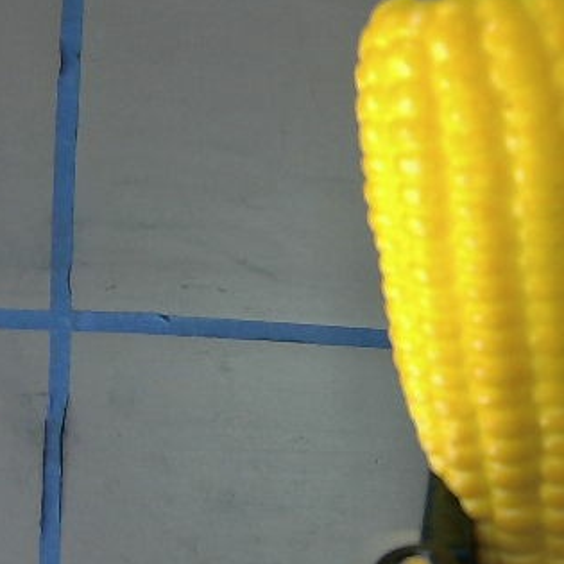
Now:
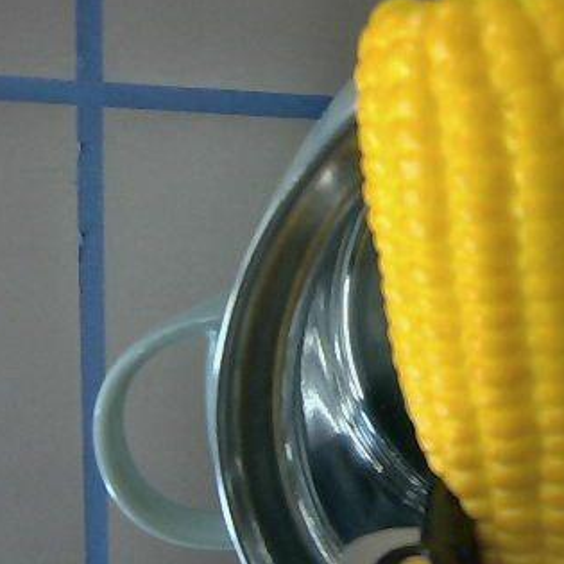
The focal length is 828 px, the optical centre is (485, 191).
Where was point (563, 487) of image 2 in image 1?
moved
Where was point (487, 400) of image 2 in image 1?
moved
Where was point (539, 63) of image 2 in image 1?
moved
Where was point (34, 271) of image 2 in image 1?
hidden
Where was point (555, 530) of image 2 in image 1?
moved
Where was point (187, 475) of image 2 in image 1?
out of view
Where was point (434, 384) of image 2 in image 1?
moved
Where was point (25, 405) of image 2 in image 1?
out of view
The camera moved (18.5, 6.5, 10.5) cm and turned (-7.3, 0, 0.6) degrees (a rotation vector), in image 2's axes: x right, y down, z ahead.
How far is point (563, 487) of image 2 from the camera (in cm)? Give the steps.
Same point in image 1: it moved, so can't triangulate
Depth by eye ≈ 12.4 cm
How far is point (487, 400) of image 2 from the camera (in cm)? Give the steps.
Same point in image 1: it moved, so can't triangulate
Depth by eye ≈ 12.2 cm
